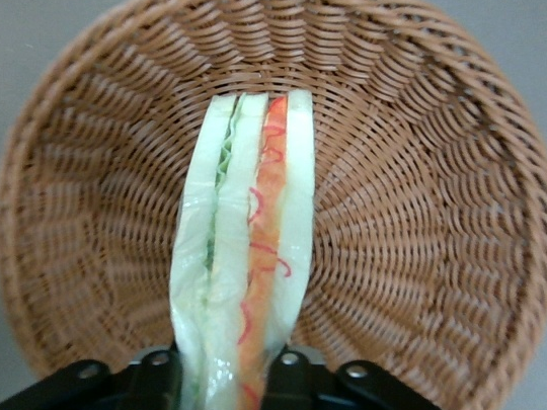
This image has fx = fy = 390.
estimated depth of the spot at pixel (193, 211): 15 cm
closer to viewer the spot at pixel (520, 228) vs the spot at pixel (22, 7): the spot at pixel (520, 228)
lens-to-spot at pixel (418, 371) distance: 24 cm
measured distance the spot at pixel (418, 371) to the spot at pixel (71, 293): 22 cm
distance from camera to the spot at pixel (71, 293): 24 cm
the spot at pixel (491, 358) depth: 21 cm
